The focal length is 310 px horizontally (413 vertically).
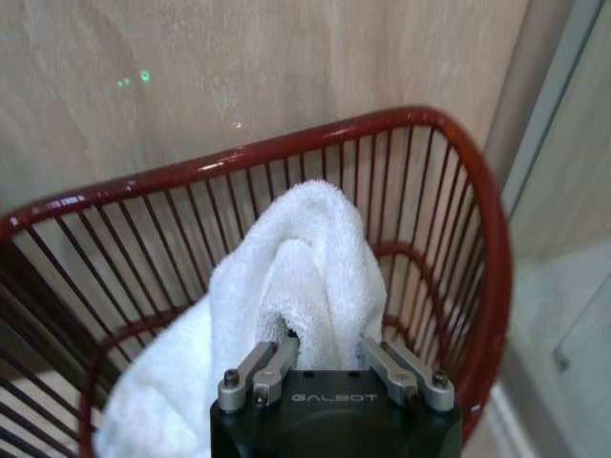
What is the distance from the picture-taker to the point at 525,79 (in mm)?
306

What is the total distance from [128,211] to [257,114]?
14.6cm

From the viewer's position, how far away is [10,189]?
287mm

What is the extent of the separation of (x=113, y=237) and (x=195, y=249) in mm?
81

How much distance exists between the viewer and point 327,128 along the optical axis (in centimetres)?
30.1

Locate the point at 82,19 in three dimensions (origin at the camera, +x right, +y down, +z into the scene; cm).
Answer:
(-16.8, -12.2, 22.9)

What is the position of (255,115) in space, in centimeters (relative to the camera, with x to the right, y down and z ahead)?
(-5.1, -8.7, 29.8)

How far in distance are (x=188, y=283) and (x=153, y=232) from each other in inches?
2.85

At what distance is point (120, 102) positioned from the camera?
266 millimetres

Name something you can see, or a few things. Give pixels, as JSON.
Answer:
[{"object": "white towel", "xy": [296, 276]}]

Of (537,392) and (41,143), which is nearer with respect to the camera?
(41,143)

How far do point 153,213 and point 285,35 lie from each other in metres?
0.18

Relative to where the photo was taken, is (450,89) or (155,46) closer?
(155,46)

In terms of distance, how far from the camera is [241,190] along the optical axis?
32.2 centimetres

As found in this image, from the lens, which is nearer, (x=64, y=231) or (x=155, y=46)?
(x=155, y=46)

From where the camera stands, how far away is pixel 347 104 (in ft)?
1.02

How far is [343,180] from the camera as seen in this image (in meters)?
0.35

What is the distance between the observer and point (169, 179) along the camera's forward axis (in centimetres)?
28.3
